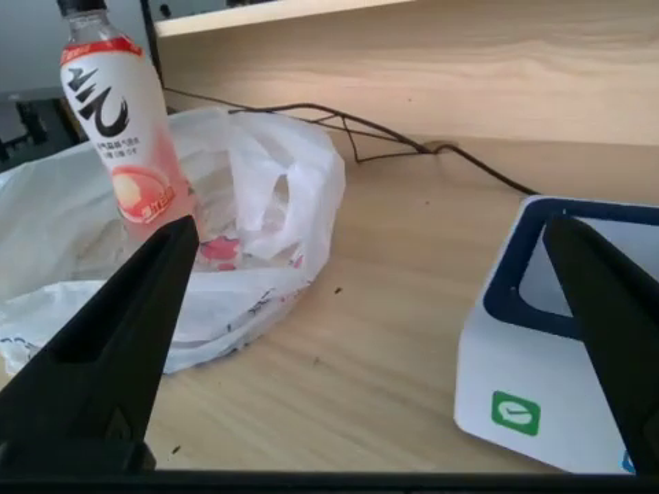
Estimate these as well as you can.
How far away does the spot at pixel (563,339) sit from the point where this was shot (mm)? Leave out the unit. 160
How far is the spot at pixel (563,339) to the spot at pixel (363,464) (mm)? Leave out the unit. 104
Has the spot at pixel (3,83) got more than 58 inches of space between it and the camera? no
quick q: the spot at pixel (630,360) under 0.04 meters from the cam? no
